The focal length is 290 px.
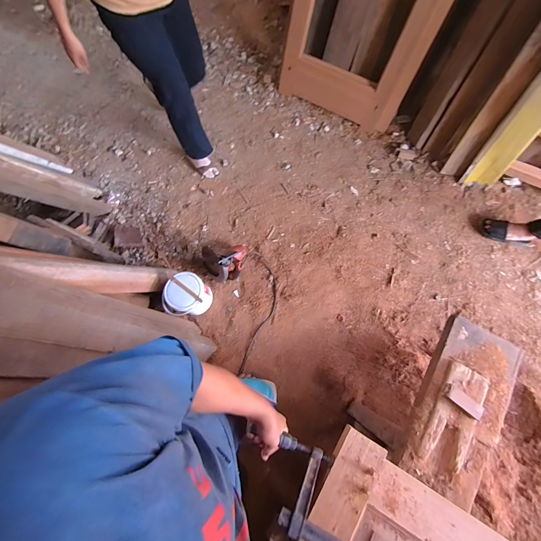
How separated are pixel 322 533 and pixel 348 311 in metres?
1.009

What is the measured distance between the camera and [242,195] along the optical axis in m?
1.729

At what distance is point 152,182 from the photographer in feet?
5.692

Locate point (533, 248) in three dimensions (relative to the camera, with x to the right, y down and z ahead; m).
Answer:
(1.457, -0.124, 1.592)

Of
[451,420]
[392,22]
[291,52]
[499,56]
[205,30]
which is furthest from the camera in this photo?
[205,30]

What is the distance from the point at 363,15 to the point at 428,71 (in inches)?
18.46

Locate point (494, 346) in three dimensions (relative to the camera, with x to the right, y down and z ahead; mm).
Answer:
(634, 215, 812)

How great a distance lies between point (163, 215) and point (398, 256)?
1.352m

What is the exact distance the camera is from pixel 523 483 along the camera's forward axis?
1006mm

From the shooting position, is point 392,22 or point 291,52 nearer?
point 392,22

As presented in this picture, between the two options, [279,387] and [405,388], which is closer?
[405,388]

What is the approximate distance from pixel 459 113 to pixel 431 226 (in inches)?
24.16

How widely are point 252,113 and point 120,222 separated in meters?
1.104

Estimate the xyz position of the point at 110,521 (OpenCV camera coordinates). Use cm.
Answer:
(-9.1, 14.2, 16.3)

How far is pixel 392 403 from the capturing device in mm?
1171

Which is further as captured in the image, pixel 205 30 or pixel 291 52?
pixel 205 30

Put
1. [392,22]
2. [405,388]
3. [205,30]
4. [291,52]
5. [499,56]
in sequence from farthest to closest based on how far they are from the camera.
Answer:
[205,30] → [291,52] → [392,22] → [499,56] → [405,388]

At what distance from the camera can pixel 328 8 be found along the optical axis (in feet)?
5.316

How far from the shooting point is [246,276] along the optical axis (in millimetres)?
1544

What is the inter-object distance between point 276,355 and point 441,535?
0.893 m

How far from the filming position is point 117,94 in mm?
2030

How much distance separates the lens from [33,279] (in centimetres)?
78.0

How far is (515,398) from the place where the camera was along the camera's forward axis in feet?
4.196
